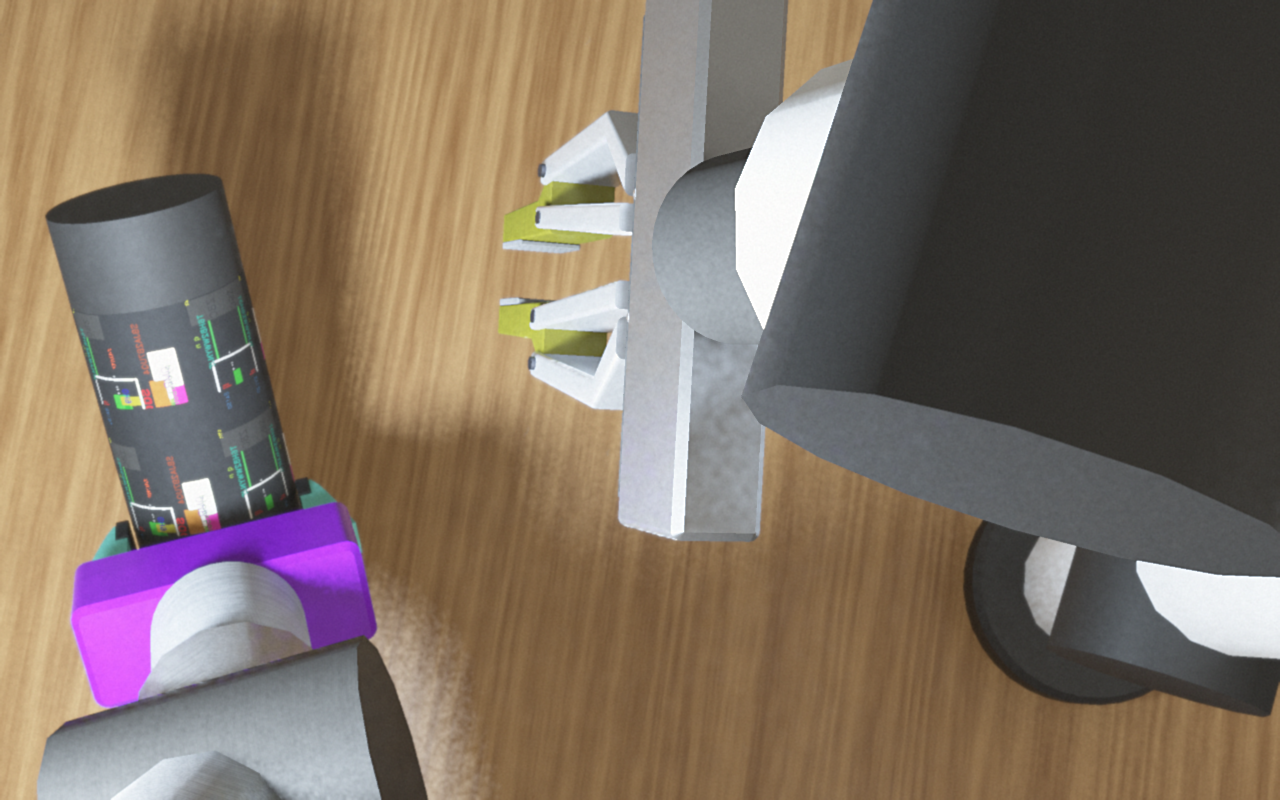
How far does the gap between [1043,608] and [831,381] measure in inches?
24.35

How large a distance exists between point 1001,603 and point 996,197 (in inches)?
25.52

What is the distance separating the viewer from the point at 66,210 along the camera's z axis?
0.711 metres

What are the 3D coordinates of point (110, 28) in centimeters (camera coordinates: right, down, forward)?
(-30.6, -21.5, 95.2)

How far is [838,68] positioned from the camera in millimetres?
330

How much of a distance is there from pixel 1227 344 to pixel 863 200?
59 mm

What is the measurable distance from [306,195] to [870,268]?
2.384ft

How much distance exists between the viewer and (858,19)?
0.949 meters

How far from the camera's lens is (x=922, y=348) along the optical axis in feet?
0.784

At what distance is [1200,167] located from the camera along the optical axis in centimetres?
23.6

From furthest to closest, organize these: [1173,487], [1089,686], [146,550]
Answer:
[1089,686], [146,550], [1173,487]

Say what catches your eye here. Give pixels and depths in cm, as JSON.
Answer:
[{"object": "bottle", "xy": [174, 355], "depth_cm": 70.5}]

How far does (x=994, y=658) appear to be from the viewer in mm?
874

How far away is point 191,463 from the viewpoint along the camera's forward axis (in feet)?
2.369

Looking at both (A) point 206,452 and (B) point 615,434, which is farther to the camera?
(B) point 615,434

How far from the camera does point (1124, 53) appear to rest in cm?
23.9

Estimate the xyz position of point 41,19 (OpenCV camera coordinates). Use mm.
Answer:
(-347, -220, 953)

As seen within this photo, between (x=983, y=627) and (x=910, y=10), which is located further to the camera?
(x=983, y=627)
